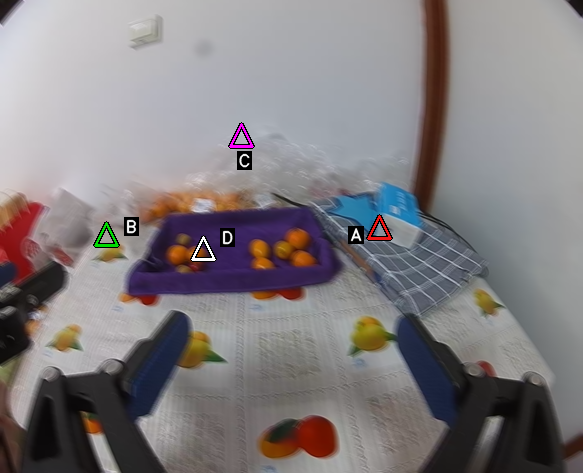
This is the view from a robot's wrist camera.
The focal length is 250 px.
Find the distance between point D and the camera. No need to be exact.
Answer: Approximately 487 millimetres.
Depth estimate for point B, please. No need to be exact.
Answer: Approximately 538 millimetres.
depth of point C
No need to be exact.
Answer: Approximately 629 millimetres.
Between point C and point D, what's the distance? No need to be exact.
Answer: Approximately 329 millimetres.
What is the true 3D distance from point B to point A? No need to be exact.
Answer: Approximately 662 millimetres.
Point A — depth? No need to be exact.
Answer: Approximately 471 millimetres.
